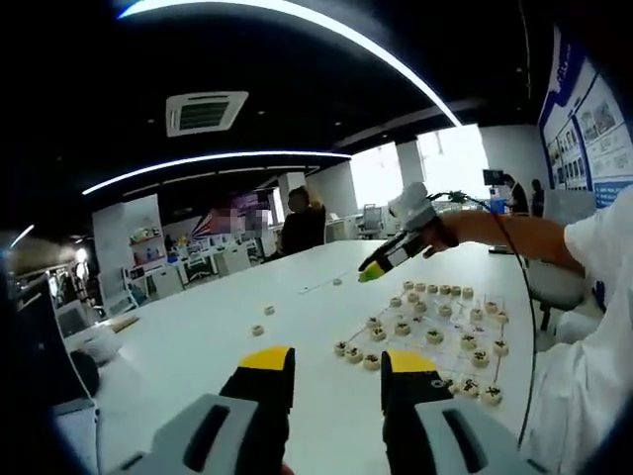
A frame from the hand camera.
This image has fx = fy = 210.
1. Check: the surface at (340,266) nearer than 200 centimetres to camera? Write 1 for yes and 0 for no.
1
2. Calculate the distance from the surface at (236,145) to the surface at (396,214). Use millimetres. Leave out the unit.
4234
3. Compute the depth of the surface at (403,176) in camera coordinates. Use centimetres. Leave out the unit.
471.5
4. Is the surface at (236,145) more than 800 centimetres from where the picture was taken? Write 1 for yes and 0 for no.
0
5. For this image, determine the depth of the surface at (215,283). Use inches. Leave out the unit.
34.9
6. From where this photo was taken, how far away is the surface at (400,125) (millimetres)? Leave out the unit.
3597
